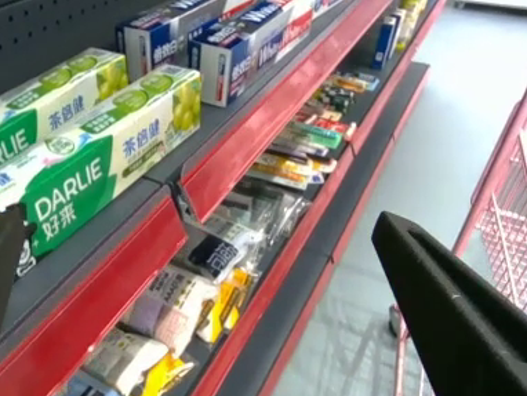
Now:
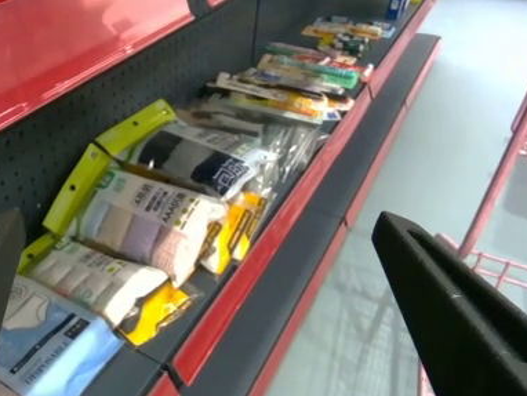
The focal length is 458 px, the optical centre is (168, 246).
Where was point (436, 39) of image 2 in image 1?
[425, 68]
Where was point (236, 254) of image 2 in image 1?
[227, 324]
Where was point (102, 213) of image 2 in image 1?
hidden
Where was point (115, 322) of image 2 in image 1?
[125, 393]
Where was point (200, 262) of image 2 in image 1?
[196, 333]
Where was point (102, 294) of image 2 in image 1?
[114, 368]
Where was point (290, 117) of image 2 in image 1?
[278, 183]
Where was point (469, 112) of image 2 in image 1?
[455, 142]
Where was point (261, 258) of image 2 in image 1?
[249, 323]
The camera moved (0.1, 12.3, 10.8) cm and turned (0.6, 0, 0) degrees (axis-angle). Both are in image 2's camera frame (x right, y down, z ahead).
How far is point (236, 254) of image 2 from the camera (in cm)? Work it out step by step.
Match in image 1: (227, 324)
Lens distortion: small
Without the rotation = (227, 324) rotated by (-0.6, 0, 0) degrees = (227, 329)
Shift in y = 329 - 254 = 75 px
Pixels from centre = 329 - 246 = 83 px
Depth = (focal length * move down - pixels from centre * move ahead) / shift = (458 * 12.3 - 83 * 10.8) / 75 = (5633.4 - 896.4) / 75 = 4737 / 75 = 63.2 cm
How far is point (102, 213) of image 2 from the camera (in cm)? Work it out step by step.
Match in image 1: hidden, so can't triangulate
Depth ~ 64.2 cm
